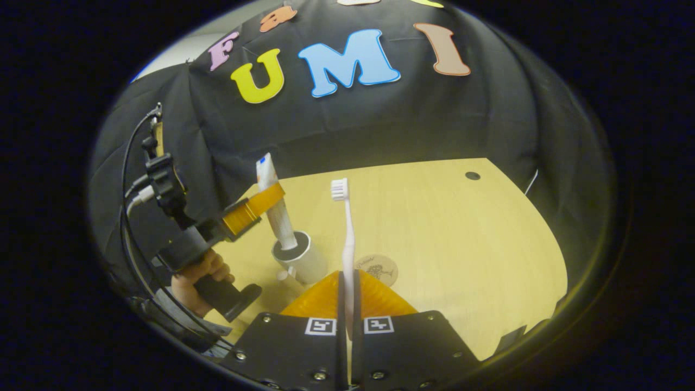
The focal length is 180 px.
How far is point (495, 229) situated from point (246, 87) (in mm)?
1110

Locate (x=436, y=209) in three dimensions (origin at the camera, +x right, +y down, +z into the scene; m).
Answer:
(0.219, 0.025, 0.390)

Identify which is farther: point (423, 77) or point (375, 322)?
point (423, 77)

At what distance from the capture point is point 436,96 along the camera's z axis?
0.434 metres

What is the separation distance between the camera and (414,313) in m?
0.076

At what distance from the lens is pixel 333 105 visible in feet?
1.874

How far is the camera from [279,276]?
0.640 ft

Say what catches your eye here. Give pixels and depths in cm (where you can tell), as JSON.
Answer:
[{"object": "white cup", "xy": [302, 257], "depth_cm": 23.3}, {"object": "toothbrush", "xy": [348, 233]}, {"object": "round coaster", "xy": [378, 268], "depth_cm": 28.3}, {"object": "toothpaste", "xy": [277, 214], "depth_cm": 21.7}]

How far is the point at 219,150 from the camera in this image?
0.815 meters

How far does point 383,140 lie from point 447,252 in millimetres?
504

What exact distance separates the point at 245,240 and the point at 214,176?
0.725m

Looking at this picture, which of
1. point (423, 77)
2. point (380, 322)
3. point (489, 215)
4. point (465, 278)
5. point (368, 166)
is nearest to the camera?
point (380, 322)

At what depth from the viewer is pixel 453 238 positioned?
301 millimetres

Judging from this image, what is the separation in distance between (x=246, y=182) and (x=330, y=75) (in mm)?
831

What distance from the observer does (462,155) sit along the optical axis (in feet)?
1.822

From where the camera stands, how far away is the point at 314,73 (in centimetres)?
49.0

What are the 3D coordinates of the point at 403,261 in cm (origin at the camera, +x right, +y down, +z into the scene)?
(10.0, 12.7, 28.9)

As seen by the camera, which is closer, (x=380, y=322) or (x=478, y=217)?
(x=380, y=322)
